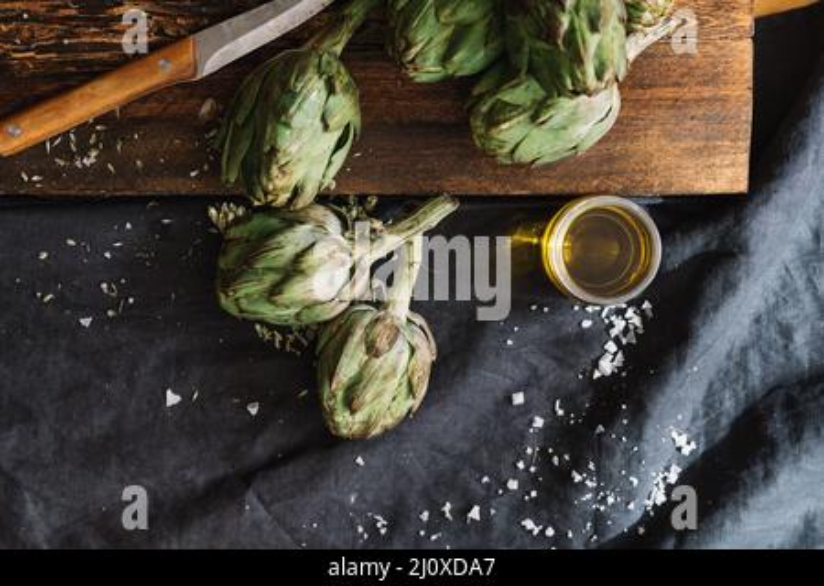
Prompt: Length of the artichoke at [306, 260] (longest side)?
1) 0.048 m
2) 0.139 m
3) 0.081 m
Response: 2)

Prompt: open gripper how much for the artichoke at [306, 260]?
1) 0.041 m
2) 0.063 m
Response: 2)

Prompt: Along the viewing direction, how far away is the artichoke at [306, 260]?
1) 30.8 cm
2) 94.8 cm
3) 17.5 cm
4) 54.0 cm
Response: 2)

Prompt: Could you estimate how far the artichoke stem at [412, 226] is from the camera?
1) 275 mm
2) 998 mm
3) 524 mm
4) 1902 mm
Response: 2)

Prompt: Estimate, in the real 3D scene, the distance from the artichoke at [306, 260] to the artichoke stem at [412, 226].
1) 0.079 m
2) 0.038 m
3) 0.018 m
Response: 1)

